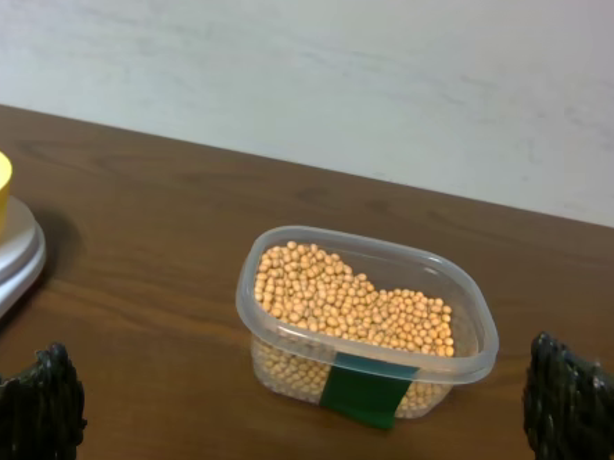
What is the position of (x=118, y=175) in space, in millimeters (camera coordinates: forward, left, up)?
(499, 212, 62)

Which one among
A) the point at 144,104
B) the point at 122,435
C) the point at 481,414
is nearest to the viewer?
the point at 122,435

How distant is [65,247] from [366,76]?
398 mm

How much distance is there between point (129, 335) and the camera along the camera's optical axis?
0.31 m

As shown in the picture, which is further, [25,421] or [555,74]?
[555,74]

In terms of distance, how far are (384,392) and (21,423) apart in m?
0.22

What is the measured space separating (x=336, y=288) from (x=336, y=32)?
367 mm

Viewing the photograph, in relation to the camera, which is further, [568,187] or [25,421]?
[568,187]

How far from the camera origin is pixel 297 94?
1.900 feet

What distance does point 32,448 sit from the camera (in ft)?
0.27

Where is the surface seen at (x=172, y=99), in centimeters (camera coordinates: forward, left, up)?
(58.2, 17.6, 17.1)

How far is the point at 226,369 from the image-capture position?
301 millimetres

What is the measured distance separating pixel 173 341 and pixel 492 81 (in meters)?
0.49

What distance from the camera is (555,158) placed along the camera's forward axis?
0.62 meters

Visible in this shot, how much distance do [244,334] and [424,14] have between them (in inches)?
16.91

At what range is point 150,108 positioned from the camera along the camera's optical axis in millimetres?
589

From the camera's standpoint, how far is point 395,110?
588mm

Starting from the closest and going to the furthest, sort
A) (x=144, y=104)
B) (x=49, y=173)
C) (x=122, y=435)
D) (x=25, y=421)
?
(x=25, y=421), (x=122, y=435), (x=49, y=173), (x=144, y=104)

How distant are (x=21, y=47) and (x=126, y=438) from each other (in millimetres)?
527

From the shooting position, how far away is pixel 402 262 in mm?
335

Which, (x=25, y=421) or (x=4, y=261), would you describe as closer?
(x=25, y=421)

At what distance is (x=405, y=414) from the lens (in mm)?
284

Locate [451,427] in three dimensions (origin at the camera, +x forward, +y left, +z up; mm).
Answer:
(296, -95, -130)
